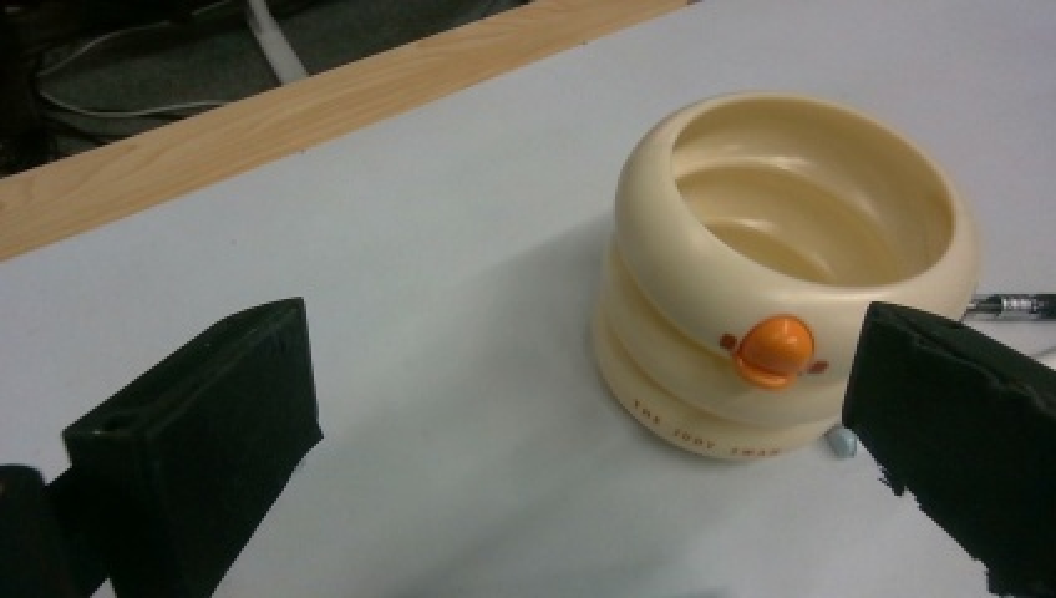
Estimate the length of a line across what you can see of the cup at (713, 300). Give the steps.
Actual size ≈ 12.4 cm
Edge pixels: (611, 388), (905, 137)
Size in pixels = sqrt((905 - 611)^2 + (388 - 137)^2) = 387 px
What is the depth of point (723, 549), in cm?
18.8
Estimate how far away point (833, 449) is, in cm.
20.9
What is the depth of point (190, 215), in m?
0.27
